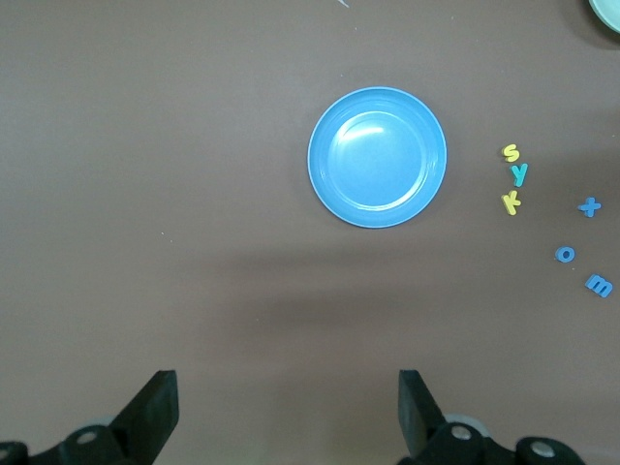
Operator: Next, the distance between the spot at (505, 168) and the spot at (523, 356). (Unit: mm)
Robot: 309 mm
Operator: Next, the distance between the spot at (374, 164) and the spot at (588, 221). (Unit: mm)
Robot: 341 mm
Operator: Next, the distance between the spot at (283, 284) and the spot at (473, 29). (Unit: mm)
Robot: 460 mm
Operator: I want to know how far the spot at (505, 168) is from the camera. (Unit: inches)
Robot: 21.9 in
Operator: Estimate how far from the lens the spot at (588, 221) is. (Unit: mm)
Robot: 568 mm
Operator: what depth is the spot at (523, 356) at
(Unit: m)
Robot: 0.609 m
